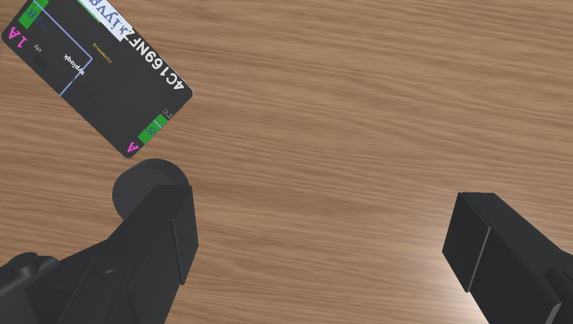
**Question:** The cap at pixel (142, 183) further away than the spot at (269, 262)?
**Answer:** No.

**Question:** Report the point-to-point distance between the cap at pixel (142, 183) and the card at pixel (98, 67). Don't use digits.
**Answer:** Six centimetres.

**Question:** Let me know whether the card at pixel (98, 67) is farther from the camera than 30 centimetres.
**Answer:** No.

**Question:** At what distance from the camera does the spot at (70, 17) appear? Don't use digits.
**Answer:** Seventeen centimetres.

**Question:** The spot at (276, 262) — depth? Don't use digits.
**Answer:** Twenty centimetres.

